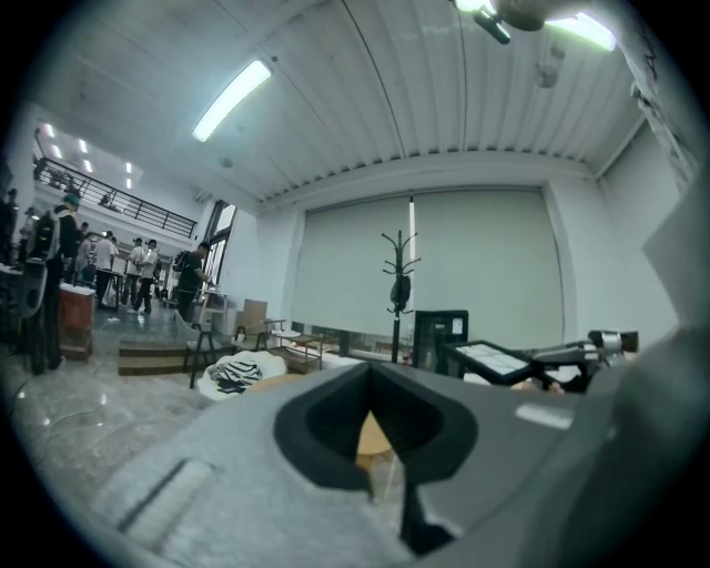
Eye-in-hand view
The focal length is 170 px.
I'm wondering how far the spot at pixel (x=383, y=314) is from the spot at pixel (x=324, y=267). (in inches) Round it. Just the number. 41
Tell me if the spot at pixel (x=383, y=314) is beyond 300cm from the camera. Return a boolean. false
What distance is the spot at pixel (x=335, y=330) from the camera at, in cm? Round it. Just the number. 221
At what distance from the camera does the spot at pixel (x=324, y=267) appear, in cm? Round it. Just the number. 231
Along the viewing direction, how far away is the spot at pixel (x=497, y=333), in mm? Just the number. 1378
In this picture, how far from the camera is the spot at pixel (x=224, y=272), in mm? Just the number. 3134
